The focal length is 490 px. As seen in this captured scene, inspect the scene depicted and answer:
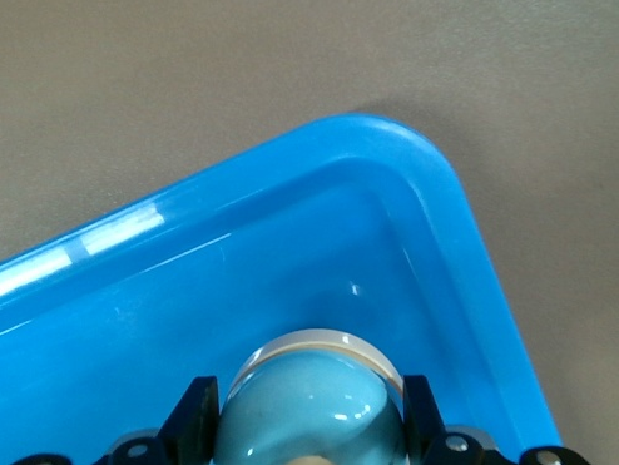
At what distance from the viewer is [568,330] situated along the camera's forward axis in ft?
0.620

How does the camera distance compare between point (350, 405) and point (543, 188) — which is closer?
point (350, 405)

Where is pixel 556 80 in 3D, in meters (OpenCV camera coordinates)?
(0.091, -0.056, 0.170)

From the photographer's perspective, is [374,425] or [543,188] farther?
[543,188]

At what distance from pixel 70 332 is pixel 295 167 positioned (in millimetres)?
121

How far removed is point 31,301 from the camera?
179mm

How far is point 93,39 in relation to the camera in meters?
0.181

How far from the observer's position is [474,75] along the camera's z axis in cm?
17.2

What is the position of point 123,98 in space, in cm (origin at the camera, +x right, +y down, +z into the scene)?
(-6.9, -5.0, 18.4)

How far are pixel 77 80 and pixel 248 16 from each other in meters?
0.069

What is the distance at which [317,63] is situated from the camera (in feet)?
0.577

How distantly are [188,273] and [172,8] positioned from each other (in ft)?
0.325

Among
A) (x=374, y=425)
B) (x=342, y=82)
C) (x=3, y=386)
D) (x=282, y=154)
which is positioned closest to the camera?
(x=374, y=425)

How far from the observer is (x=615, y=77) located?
0.168 metres

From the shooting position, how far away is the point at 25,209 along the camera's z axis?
0.643 ft

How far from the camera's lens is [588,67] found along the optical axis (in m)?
0.168

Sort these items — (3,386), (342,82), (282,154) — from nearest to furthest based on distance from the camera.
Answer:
1. (282,154)
2. (342,82)
3. (3,386)

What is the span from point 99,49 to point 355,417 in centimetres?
15.6

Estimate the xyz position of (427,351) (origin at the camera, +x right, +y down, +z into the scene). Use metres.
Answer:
(0.046, 0.047, 0.188)

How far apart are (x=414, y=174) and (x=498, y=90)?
5.4cm

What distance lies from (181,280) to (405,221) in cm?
9.0

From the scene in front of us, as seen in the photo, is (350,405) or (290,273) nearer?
(350,405)

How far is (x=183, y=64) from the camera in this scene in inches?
7.08
